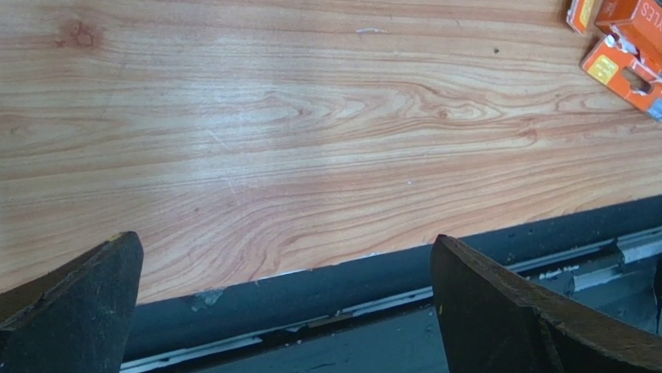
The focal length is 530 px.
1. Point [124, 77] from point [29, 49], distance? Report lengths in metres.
Approx. 0.036 m
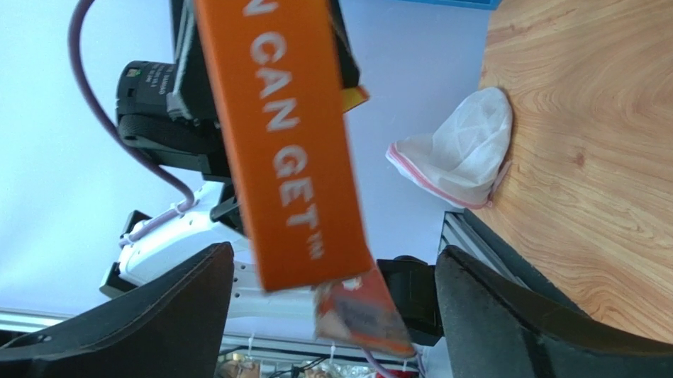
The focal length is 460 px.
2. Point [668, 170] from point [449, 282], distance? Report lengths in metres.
Approx. 0.240 m
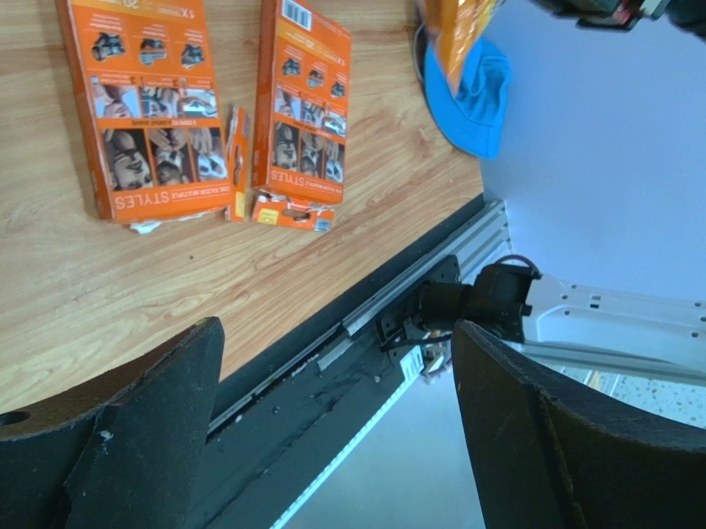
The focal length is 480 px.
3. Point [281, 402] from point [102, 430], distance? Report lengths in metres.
Approx. 0.398 m
